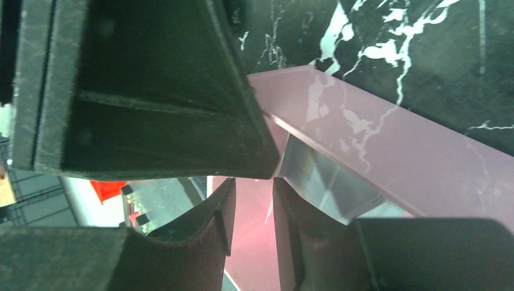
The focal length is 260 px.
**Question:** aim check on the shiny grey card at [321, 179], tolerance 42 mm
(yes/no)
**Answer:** No.

